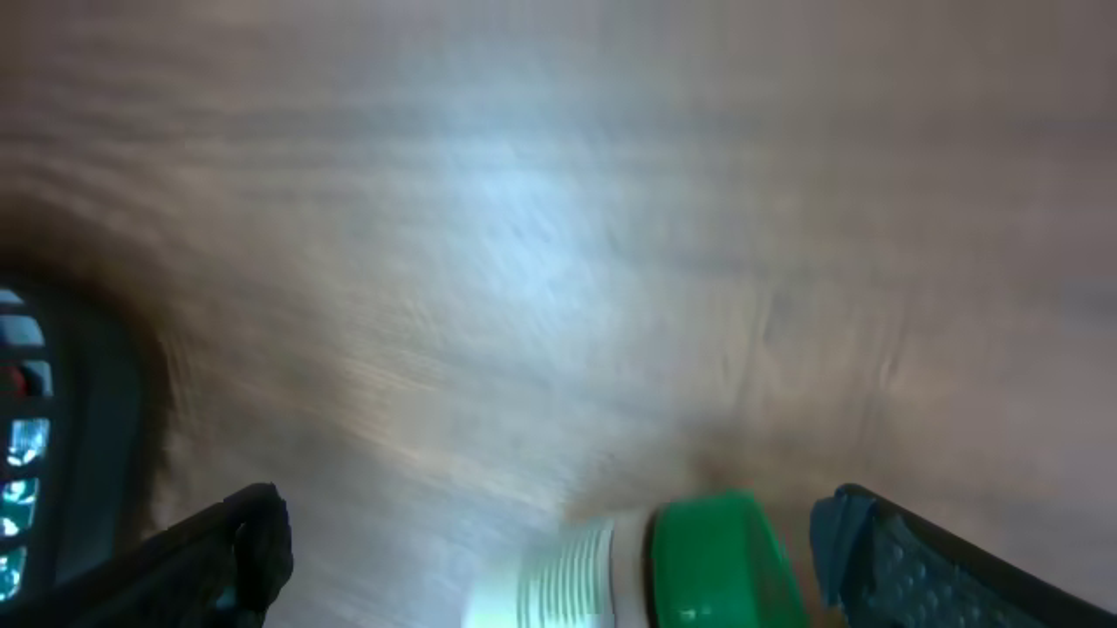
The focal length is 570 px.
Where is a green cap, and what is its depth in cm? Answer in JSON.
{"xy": [707, 564], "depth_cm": 13.4}
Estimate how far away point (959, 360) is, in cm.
16.3
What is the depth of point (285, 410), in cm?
26.8
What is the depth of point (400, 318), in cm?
24.2
